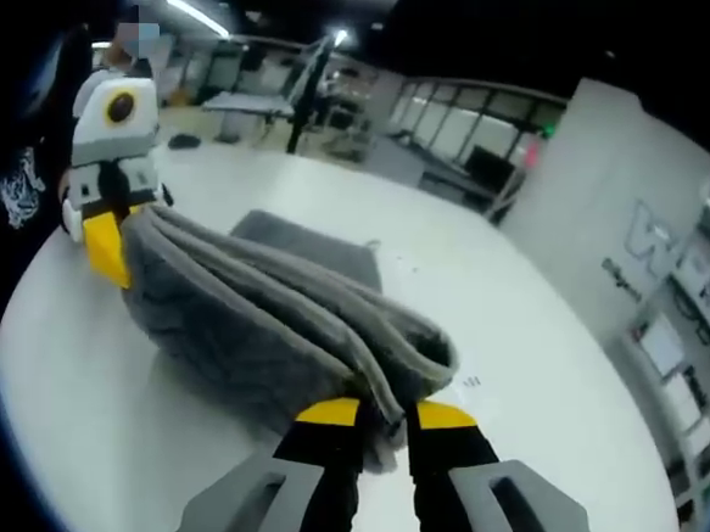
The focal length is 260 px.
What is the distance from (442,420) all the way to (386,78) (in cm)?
662.3

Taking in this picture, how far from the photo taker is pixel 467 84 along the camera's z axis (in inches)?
148.75

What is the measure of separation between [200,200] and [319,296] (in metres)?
0.36

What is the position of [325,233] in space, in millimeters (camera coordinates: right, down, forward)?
(-45, -51, 397)

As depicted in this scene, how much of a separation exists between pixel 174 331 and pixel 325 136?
5.09 meters

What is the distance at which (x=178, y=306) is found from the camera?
12.3cm

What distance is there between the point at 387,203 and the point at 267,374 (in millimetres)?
558

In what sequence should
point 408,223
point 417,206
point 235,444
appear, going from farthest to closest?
point 417,206 > point 408,223 > point 235,444

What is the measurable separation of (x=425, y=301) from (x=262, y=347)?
26.9 centimetres

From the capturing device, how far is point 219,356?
0.13 metres

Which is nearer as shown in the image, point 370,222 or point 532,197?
point 370,222

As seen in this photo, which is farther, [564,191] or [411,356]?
[564,191]

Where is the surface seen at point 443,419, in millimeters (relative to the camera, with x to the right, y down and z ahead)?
(32, 57, 81)

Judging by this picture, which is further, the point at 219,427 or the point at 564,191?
the point at 564,191

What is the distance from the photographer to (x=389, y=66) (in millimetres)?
4718

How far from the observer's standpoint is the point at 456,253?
1.724ft

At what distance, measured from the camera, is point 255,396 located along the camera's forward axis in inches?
5.34

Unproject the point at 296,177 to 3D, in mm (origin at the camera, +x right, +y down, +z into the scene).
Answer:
(-136, -204, 559)

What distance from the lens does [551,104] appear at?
2.32 meters

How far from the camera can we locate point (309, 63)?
1.795 feet

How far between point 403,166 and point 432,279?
85.39 inches

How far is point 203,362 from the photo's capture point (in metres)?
0.14

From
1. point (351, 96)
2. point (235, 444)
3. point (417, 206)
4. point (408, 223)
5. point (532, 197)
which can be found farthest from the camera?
point (351, 96)
